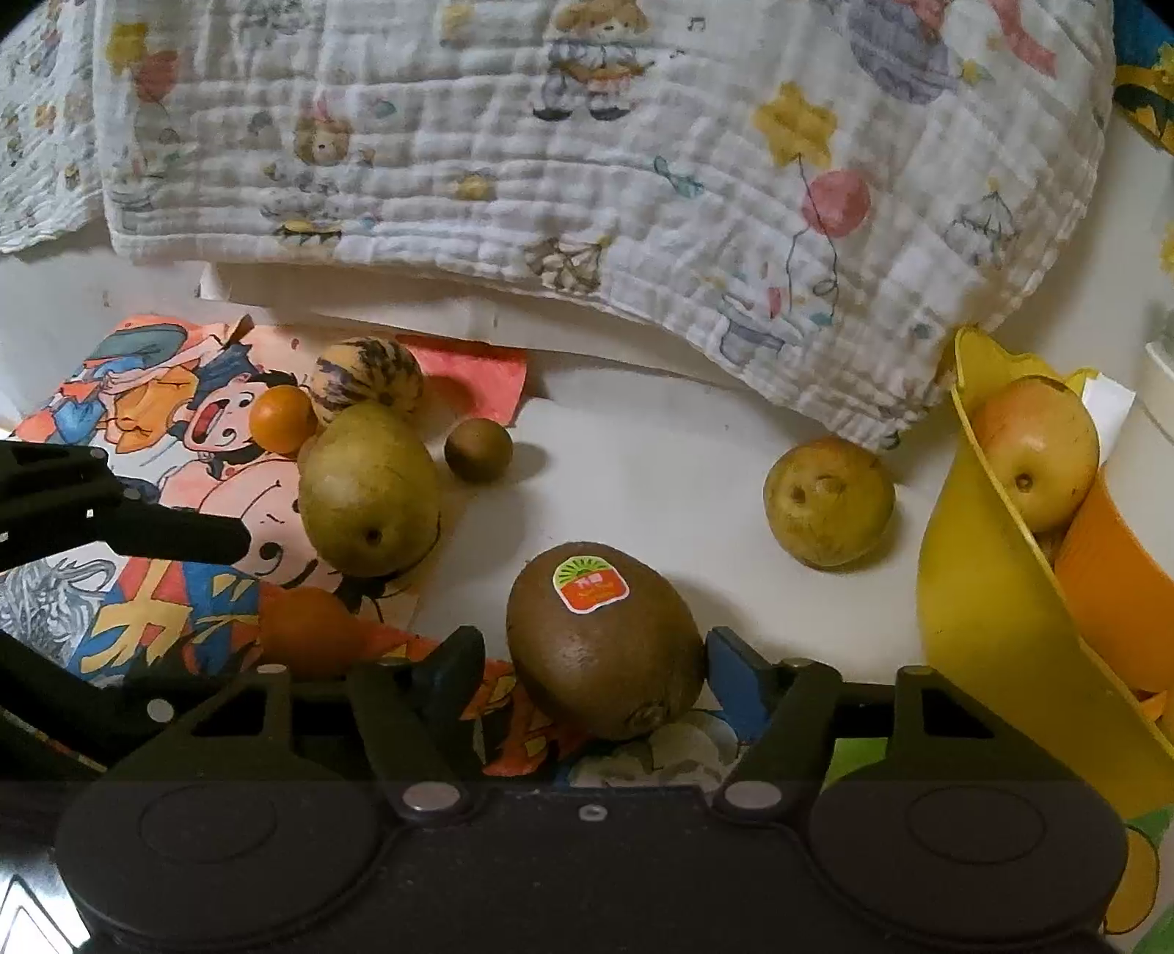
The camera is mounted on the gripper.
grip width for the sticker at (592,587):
1.7 cm
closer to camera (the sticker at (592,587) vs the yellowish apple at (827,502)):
the sticker
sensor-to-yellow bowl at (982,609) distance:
13.3 cm
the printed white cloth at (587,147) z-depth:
17.0 cm
